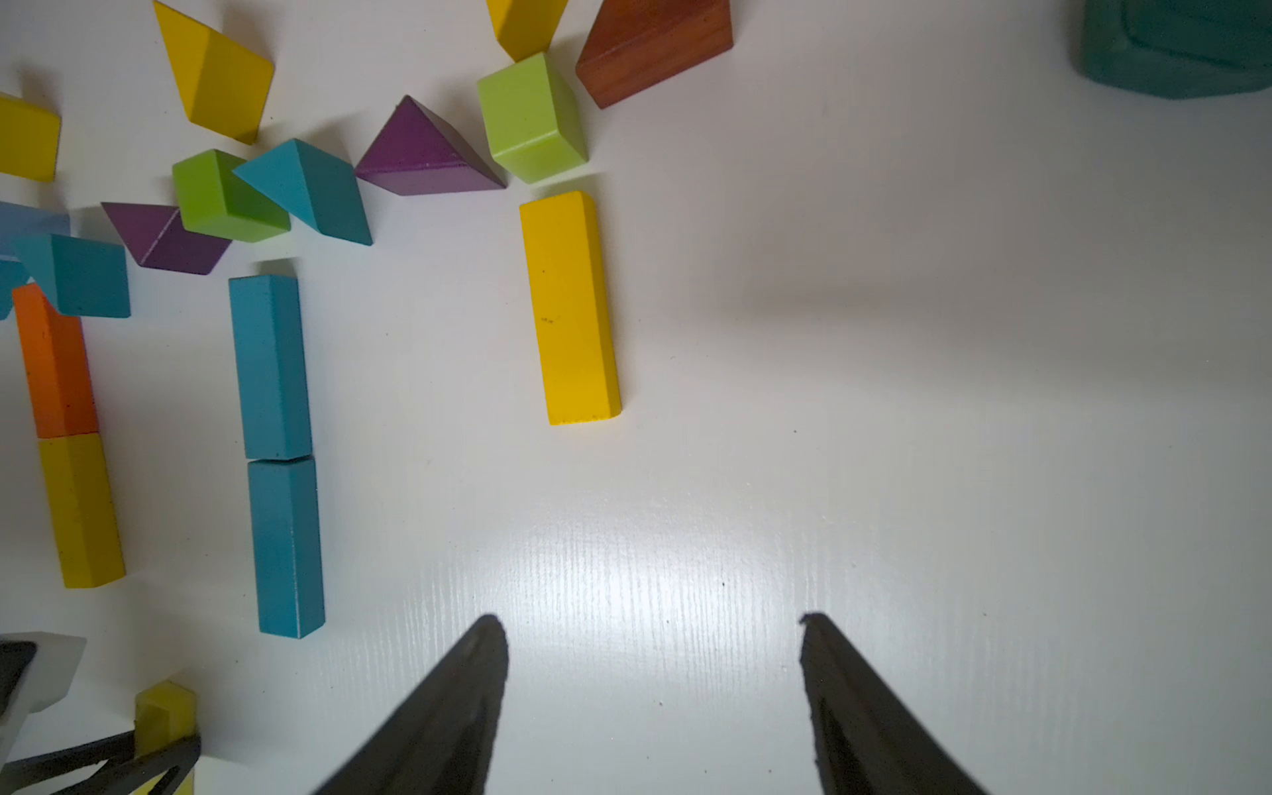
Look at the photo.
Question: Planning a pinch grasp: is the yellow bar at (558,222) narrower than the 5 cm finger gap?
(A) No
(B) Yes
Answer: B

